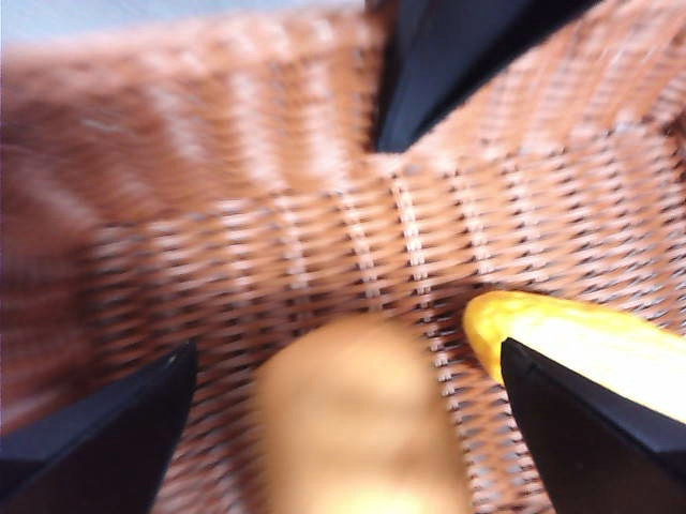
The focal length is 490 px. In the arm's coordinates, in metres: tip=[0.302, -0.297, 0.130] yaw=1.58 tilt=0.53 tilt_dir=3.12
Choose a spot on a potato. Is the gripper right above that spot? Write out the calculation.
Potato: pixel (359, 429)
Spot straight below the gripper: (350, 355)
Offset right in the picture ≈ 0.003 m
Offset up in the picture ≈ -0.020 m
Picture right, in the arm's axes = (cos(yaw), sin(yaw)) = (cos(1.58), sin(1.58)) = (-0.009, 1.000)
Picture up, in the arm's axes = (-sin(yaw), cos(yaw)) = (-1.000, -0.009)
Move = offset right × picture right + offset up × picture up = 0.003 × (-0.009, 1.000) + (-0.020) × (-1.000, -0.009) = (0.020, 0.003) m
New position = tip + move = (0.302, -0.297) + (0.020, 0.003) = (0.322, -0.294) m
Length of the move = √(0.020² + 0.003²) = 0.02022 m
Lined up (within 0.02 m)? 0.02022 ≥ 0.02, so no
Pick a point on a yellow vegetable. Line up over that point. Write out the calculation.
Yellow vegetable: pixel (579, 343)
Spot straight below the gripper: (350, 355)
Offset right in the picture ≈ 0.077 m
Offset up in the picture ≈ 0.003 m
Picture right, in the arm's axes = (cos(yaw), sin(yaw)) = (cos(1.58), sin(1.58)) = (-0.009, 1.000)
Picture up, in the arm's axes = (-sin(yaw), cos(yaw)) = (-1.000, -0.009)
Move = offset right × picture right + offset up × picture up = 0.077 × (-0.009, 1.000) + 0.003 × (-1.000, -0.009) = (-0.004, 0.077) m
New position = tip + move = (0.302, -0.297) + (-0.004, 0.077) = (0.298, -0.220) m
Length of the move = √((-0.004)² + 0.077²) = 0.077 m
Lined up before moving (within 0.02 m)? 0.077 ≥ 0.02, so no
